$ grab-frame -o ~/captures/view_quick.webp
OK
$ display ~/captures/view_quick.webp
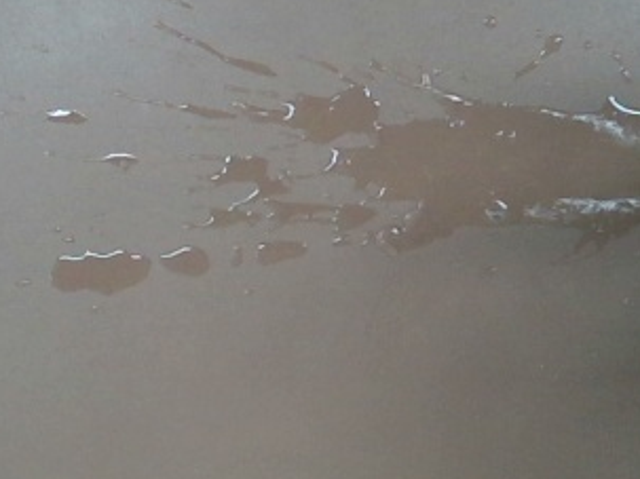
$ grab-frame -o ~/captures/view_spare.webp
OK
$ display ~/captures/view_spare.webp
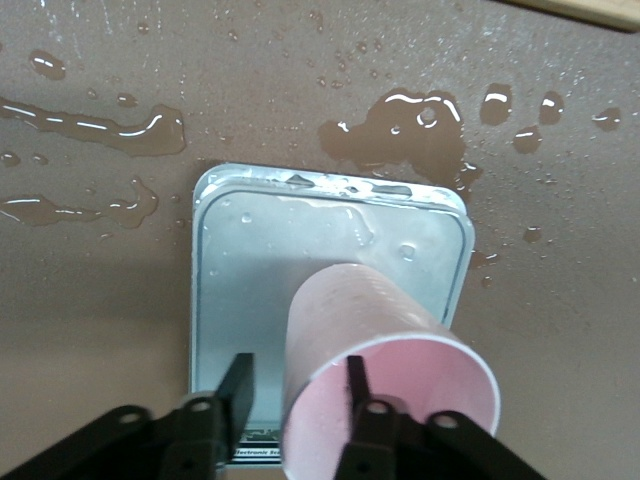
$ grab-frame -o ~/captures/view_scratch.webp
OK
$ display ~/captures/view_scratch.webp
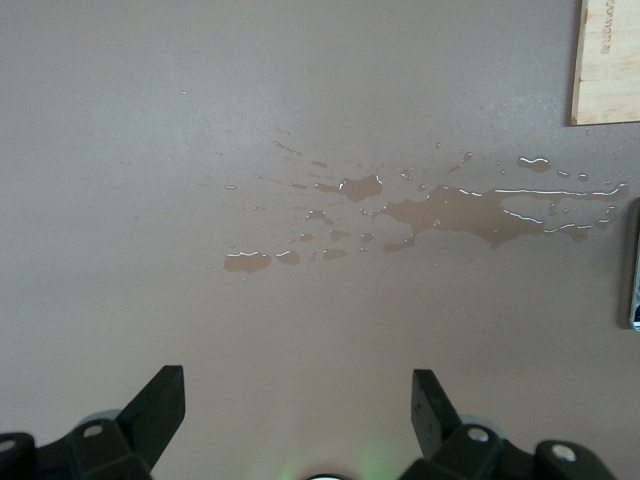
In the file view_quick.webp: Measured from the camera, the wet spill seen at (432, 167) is 58.0 centimetres away.
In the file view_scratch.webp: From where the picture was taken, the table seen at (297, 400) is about 65.4 centimetres away.
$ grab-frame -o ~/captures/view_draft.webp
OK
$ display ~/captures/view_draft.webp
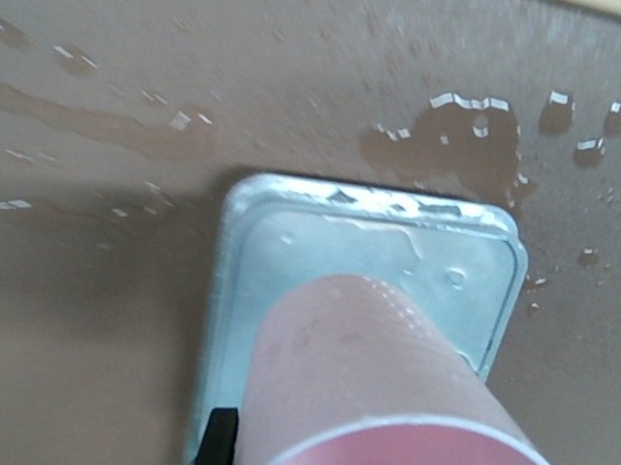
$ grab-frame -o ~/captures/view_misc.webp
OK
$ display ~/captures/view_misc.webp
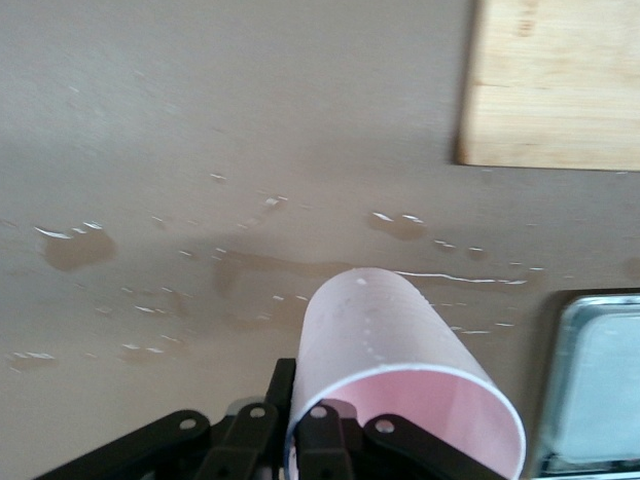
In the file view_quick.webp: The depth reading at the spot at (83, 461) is 63.4 centimetres.
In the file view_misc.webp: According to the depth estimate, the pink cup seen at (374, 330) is 12.1 centimetres from the camera.
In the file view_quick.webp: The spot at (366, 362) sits 61.7 centimetres from the camera.
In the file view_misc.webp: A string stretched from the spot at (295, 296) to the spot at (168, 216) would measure 11.4 centimetres.
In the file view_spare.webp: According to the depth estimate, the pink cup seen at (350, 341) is 12.0 centimetres from the camera.
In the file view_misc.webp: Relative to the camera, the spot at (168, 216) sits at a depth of 29.4 centimetres.
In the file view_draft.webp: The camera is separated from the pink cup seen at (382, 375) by 12.2 centimetres.
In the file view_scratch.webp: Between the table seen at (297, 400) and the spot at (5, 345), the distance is 50.4 centimetres.
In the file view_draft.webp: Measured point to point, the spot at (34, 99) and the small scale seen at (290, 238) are 12.7 centimetres apart.
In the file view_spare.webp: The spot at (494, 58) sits 20.7 centimetres from the camera.
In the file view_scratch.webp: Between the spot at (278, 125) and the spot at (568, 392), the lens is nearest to the spot at (278, 125).
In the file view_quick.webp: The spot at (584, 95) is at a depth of 57.0 centimetres.
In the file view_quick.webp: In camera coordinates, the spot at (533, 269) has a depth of 60.1 centimetres.
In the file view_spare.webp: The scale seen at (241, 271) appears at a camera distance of 19.0 centimetres.
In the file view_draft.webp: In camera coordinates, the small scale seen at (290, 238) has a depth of 25.6 centimetres.
